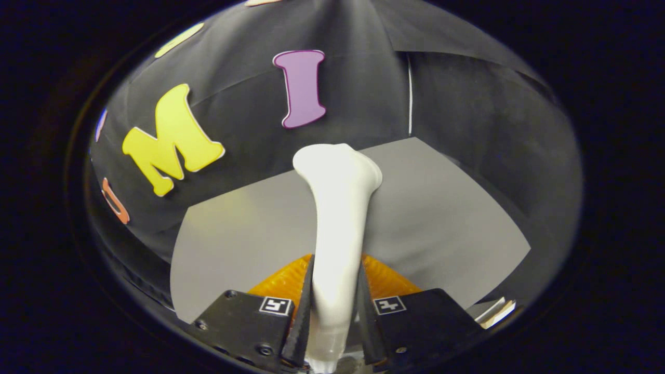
[INFO] the grey table at column 442, row 218 vs the orange garment at column 382, row 278 depth delta: 63 millimetres
[INFO] the orange garment at column 382, row 278 ↔ the grey table at column 442, row 218 distance: 112 millimetres
[INFO] depth at point column 266, row 272: 143 millimetres
[INFO] point column 460, row 187 depth value: 186 millimetres
[INFO] distant one of point column 444, row 224, point column 305, row 144: point column 305, row 144
[INFO] proximity winner point column 462, row 108 vs point column 336, row 122: point column 462, row 108
[INFO] distance between point column 266, row 272 and point column 444, row 224: 199 millimetres
